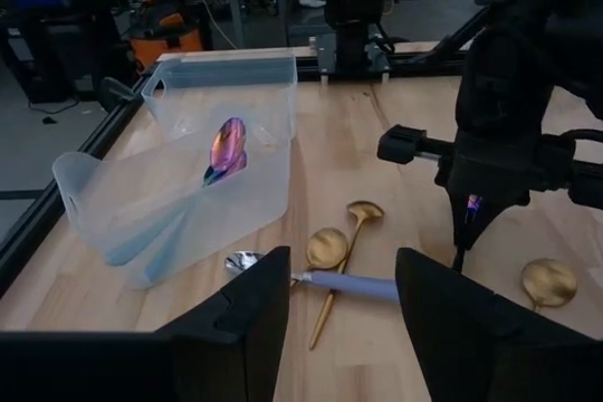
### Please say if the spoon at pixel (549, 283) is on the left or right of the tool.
right

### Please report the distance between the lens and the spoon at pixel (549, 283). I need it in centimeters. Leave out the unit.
30

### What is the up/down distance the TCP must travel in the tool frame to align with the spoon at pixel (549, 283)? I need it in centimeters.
11 down

